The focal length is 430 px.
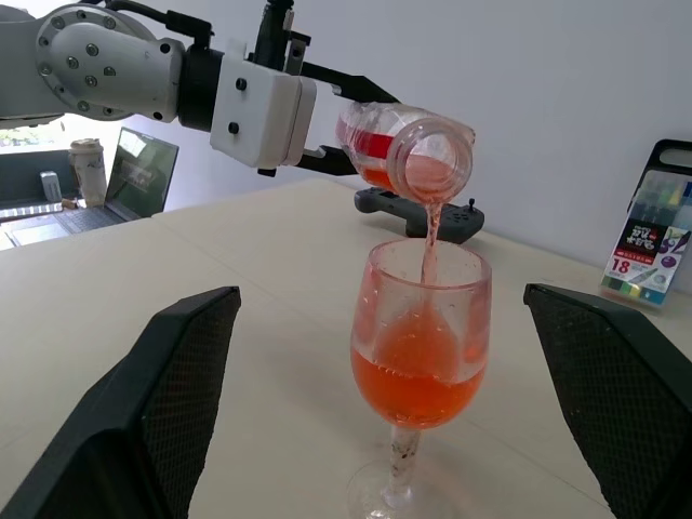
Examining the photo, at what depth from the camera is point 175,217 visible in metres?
0.73

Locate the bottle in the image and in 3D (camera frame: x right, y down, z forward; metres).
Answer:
(407, 150), at (0.032, -0.052, 0.200)

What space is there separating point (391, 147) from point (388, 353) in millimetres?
101

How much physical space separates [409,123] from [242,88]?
0.08 metres

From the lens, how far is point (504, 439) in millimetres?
313

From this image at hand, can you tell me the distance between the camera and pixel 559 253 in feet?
2.05

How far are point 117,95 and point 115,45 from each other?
0.03 m

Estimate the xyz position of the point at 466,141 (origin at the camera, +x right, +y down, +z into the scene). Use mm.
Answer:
(59, -56, 199)

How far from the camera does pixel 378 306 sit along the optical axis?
0.21m

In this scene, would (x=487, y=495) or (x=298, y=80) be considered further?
(x=487, y=495)

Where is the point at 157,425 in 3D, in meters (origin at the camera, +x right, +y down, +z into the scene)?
(-0.027, 0.024, 0.061)

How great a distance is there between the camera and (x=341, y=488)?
0.903 ft

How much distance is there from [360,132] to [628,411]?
0.652 feet

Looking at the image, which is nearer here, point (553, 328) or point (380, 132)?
point (553, 328)

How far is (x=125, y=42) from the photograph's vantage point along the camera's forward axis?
0.751 ft

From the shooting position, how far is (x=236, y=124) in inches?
8.47

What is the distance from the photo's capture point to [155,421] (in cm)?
6.1

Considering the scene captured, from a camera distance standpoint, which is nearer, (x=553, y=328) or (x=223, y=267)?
(x=553, y=328)
